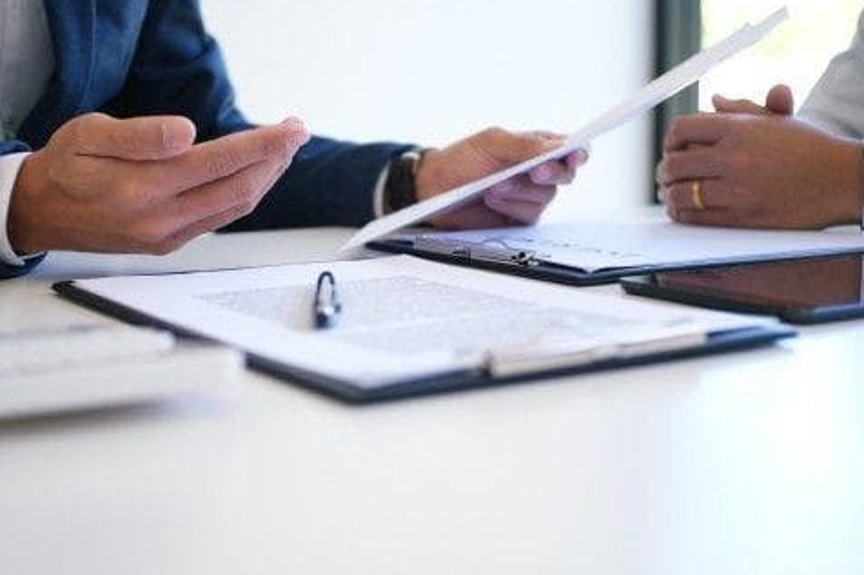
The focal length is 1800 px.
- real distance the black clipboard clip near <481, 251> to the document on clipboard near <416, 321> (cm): 27.7
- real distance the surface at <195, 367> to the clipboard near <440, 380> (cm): 10.8
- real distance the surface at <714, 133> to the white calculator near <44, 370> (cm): 76.8
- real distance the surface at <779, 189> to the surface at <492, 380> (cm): 60.1
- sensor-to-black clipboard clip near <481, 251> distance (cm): 116.2
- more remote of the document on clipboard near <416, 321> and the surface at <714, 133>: surface at <714, 133>
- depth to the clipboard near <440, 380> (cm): 78.8
